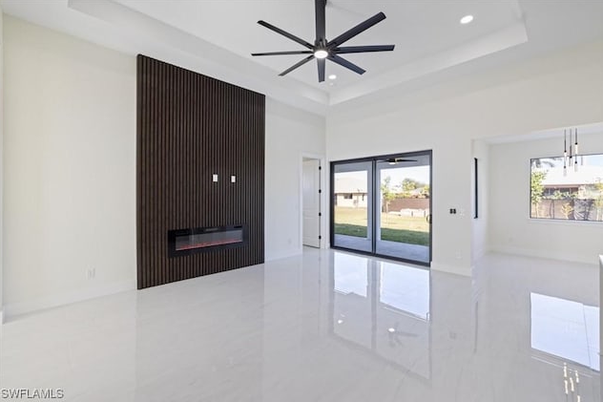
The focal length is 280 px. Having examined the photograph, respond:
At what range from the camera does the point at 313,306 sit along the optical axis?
3480 mm

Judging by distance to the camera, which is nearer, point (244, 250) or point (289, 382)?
point (289, 382)

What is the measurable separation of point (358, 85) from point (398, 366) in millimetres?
4982

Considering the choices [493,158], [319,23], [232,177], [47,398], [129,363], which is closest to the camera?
[47,398]

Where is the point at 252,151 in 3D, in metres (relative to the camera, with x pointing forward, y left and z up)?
(5.58, 0.98, 0.99)

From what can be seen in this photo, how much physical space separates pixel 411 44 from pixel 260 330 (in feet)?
14.6

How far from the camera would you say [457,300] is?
3.74 meters

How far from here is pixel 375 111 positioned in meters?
6.15

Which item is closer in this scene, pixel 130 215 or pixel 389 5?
pixel 389 5

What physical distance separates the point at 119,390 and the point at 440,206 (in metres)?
5.28

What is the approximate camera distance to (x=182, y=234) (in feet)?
15.0

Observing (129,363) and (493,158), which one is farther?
(493,158)

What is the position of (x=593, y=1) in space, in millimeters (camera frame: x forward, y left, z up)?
(2925, -3080, 2100)

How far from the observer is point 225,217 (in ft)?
16.9

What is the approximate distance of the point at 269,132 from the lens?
6.00 m

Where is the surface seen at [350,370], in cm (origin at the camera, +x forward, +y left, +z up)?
(222, -39, -135)

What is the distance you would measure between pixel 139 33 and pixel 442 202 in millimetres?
5475

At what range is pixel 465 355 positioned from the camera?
241 centimetres

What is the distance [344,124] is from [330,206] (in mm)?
2116

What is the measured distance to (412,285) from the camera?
4.34m

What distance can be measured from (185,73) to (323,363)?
15.0 ft

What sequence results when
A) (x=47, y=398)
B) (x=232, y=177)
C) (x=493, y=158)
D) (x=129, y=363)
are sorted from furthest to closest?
(x=493, y=158), (x=232, y=177), (x=129, y=363), (x=47, y=398)

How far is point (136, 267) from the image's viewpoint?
413cm
